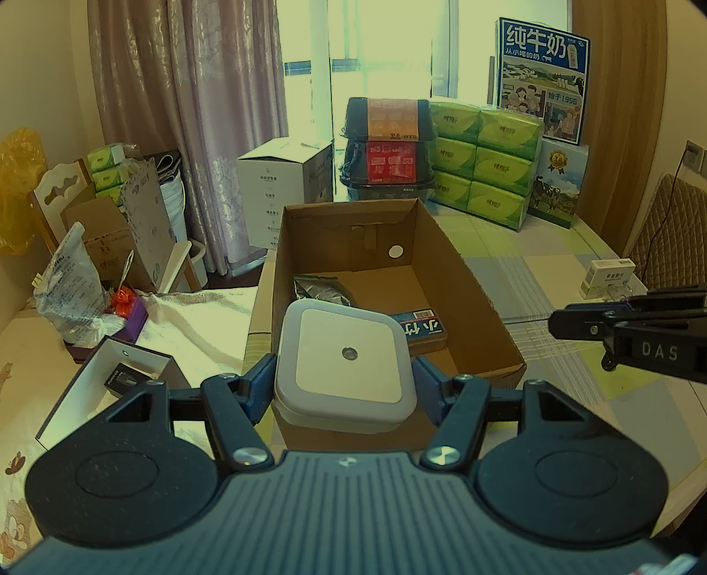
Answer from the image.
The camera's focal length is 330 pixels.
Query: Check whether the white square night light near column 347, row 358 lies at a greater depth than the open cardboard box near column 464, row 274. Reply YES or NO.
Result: NO.
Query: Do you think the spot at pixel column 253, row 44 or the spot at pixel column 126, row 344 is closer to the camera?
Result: The spot at pixel column 126, row 344.
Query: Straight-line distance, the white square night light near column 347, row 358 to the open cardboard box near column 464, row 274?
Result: 0.260 metres.
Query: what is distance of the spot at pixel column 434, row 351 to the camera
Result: 0.414 metres.
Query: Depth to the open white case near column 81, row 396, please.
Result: 0.551 metres.
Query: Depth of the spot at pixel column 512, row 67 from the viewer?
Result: 0.558 metres.
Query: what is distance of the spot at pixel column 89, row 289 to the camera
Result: 0.787 metres.
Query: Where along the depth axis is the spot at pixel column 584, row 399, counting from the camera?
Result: 0.335 metres.
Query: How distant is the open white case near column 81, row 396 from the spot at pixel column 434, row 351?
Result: 0.775 metres.
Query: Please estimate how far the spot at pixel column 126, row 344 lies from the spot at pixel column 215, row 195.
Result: 1.073 metres.
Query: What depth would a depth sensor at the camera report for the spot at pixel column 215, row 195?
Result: 1.537 metres.
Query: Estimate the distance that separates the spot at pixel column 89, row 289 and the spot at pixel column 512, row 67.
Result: 1.290 metres.
